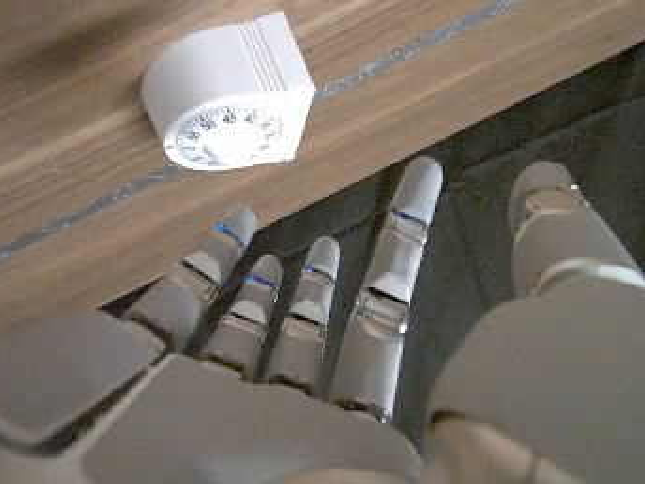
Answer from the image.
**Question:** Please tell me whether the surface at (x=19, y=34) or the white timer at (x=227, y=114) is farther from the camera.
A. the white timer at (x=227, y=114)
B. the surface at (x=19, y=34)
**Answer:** A. the white timer at (x=227, y=114)

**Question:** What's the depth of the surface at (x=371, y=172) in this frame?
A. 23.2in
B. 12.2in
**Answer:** A. 23.2in

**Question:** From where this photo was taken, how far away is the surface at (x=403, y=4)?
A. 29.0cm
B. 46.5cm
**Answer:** A. 29.0cm

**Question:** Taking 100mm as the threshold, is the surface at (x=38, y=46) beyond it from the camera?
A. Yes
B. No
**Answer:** A. Yes

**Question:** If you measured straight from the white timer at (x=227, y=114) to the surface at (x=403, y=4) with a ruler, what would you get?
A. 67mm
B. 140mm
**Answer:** B. 140mm

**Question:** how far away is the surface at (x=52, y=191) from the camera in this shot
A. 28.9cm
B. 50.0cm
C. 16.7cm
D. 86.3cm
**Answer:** A. 28.9cm

